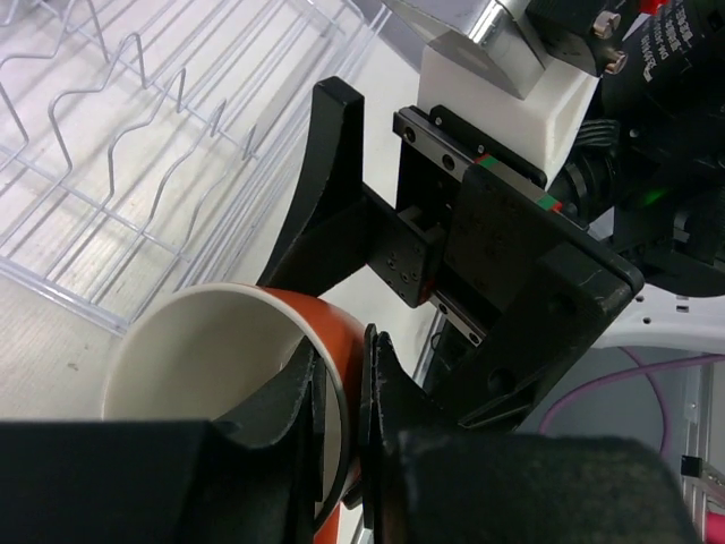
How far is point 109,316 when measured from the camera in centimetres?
32.4

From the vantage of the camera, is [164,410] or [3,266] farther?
[3,266]

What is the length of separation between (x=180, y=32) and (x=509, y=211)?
1.248ft

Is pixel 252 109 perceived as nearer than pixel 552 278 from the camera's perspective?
No

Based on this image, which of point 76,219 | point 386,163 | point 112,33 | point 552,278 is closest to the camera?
point 552,278

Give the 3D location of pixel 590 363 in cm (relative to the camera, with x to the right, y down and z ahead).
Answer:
(30.4, 12.1, 60.3)

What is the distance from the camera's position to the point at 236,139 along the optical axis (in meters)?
0.396

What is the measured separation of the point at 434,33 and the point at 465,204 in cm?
5.4

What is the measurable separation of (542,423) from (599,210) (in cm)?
41.5

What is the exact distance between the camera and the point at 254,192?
0.401 m

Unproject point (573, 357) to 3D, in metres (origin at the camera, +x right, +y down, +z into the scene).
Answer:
(0.060, 0.024, 0.128)

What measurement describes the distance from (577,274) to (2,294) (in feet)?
1.147

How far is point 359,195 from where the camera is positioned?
0.199 m

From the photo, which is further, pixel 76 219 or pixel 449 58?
pixel 76 219

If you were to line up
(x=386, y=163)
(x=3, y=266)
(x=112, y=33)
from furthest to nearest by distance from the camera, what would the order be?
(x=386, y=163) → (x=112, y=33) → (x=3, y=266)

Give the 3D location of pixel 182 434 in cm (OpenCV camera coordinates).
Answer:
(-1.5, 1.3, 3.6)

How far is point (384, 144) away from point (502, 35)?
401mm

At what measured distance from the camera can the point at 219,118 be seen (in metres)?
0.386

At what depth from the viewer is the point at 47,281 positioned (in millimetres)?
307

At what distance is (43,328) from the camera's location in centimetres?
30.1

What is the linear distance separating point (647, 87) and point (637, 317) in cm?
24.9

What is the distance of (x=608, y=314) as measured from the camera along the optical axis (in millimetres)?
112

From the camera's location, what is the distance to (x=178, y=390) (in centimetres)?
16.0
